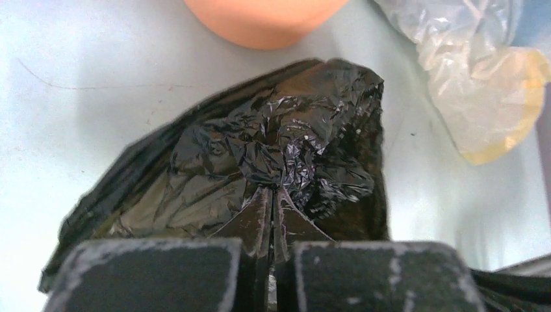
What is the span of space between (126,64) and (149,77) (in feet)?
0.08

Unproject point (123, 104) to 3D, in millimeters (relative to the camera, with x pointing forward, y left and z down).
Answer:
(298, 165, -56)

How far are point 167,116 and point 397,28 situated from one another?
35.4 centimetres

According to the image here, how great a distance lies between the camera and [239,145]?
0.517 ft

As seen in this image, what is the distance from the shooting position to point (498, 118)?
429mm

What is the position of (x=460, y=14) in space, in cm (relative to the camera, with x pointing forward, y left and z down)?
(37.9, -25.2, -19.6)

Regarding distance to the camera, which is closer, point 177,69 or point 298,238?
point 298,238

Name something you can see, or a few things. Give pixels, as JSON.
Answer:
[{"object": "black trash bag", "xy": [279, 143]}]

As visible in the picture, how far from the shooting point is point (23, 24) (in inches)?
10.70

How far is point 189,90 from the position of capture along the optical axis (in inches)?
12.83

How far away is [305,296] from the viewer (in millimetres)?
31

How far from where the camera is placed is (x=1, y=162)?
25.5 centimetres

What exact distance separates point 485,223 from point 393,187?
0.22m

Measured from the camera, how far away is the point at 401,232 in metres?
0.43

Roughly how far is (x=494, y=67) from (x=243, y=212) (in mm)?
524

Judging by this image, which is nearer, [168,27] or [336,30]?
[168,27]

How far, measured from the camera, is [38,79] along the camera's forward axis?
10.71 inches
